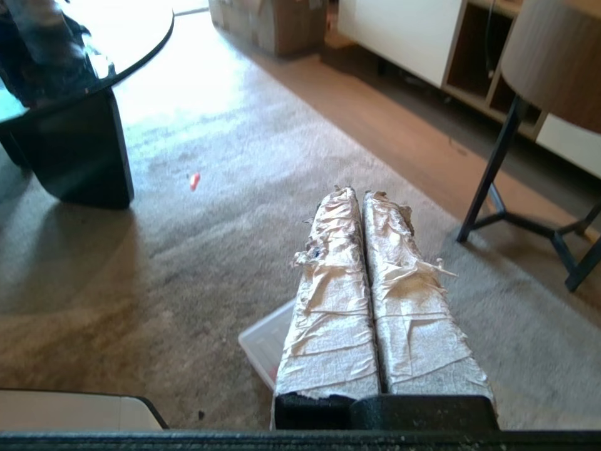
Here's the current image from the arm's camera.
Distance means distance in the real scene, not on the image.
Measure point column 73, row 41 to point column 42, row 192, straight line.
51.5 centimetres
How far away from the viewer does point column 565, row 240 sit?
103.1 centimetres
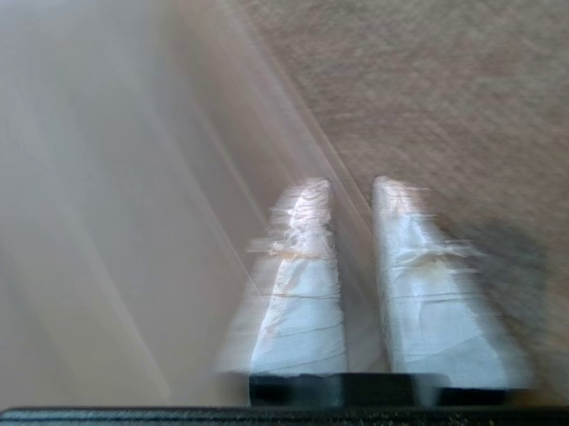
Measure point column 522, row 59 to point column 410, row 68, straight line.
4.3 centimetres
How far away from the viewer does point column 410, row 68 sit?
15.5 centimetres
